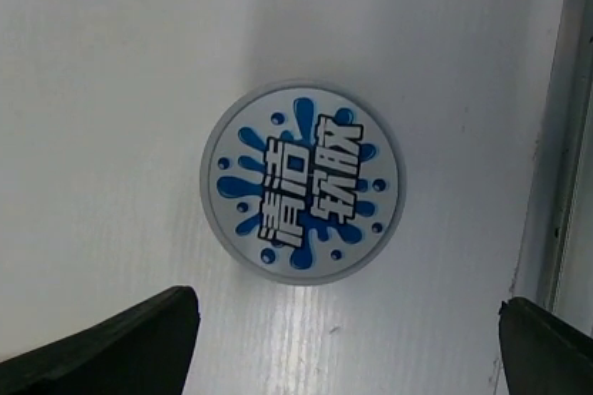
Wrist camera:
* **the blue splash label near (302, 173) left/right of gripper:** Left
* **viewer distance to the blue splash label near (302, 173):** 6.7 inches
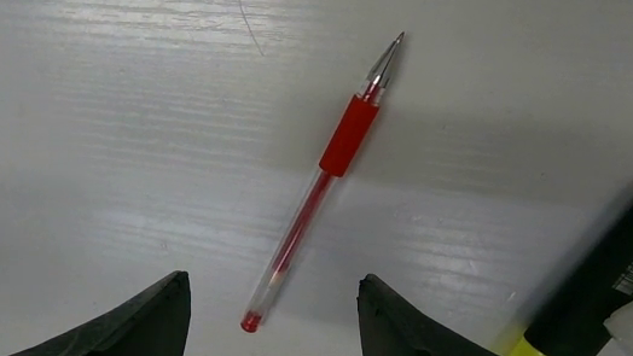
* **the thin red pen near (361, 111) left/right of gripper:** Right
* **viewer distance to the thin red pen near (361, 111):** 6.6 inches
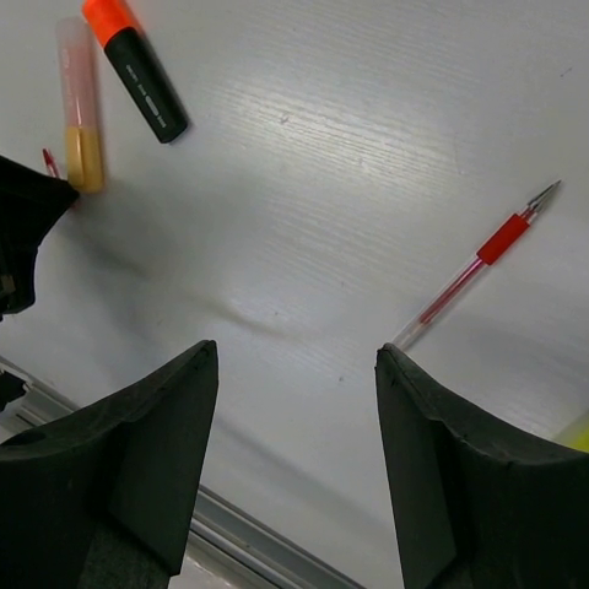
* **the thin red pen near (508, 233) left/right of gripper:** Right
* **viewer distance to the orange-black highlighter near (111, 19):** 12.2 inches
